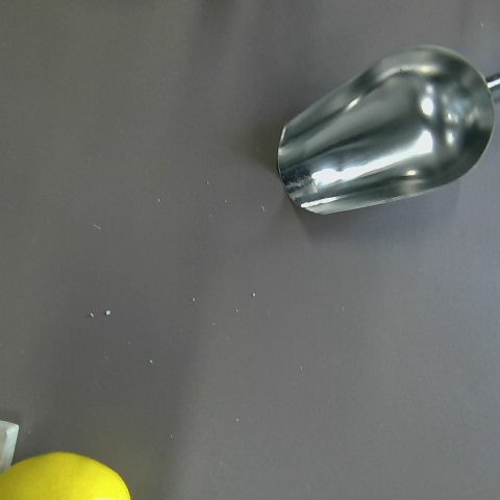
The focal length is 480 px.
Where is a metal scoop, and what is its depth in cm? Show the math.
Location: (405, 127)
Endpoints: (421, 47), (470, 168)
Apparent size = √((470 - 421)² + (168 - 47)²) = 131 px
Actual size ≈ 8.9 cm
Depth = focal length × actual size / apparent size = 480 × 8.9 / 131 = 32.6 cm
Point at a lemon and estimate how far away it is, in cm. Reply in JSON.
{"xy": [60, 474], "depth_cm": 28.6}
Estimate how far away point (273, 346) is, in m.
0.345
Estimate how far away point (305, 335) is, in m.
0.347
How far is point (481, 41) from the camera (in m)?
0.378
